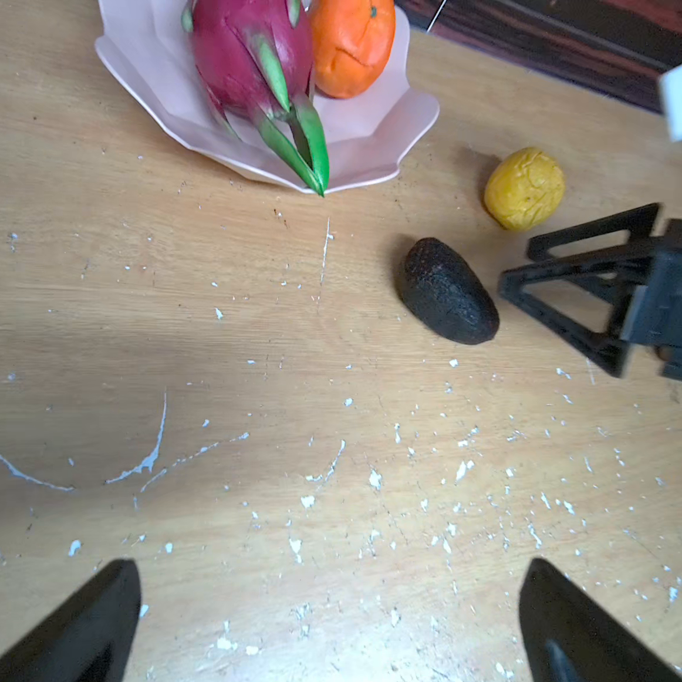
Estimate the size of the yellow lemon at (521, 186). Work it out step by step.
Real size ≈ 6.5 cm
Edges: (499, 164), (550, 215)
Size in the image = √((550 - 499)² + (215 - 164)²) = 72 px
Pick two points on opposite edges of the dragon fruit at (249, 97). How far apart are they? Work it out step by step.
Real size ≈ 7.0 cm
Edges: (210, 103), (312, 90)
Size in the image = √((312 - 210)² + (103 - 90)²) = 103 px
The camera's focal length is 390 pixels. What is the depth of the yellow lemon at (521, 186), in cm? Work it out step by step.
Depth = focal length · real size / size in the image = 390 · 6.5 / 72 = 35.2 cm
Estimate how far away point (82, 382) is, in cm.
22.7
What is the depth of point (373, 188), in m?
0.357
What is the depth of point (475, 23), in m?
0.481
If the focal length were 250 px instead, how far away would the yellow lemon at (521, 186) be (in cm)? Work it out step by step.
Depth = focal length · real size / size in the image = 250 · 6.5 / 72 = 22.6 cm
